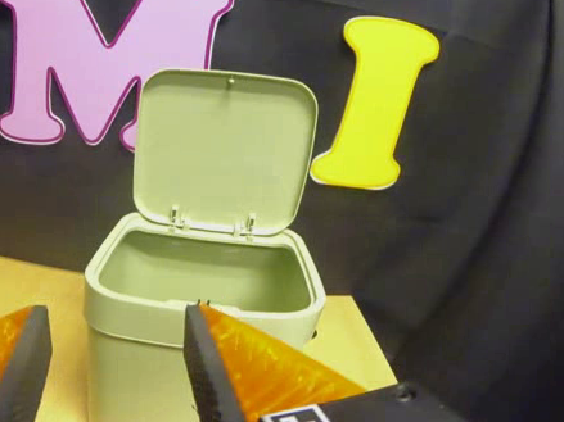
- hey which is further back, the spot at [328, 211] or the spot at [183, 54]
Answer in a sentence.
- Comparing the spot at [328, 211] with the spot at [183, 54], the object at greater depth is the spot at [328, 211].
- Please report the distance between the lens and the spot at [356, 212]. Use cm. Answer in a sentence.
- Seen from the camera, the spot at [356, 212] lies at a depth of 71.9 cm.
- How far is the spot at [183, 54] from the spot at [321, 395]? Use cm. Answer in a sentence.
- Going straight from the spot at [183, 54] to the spot at [321, 395] covers 53.6 cm.
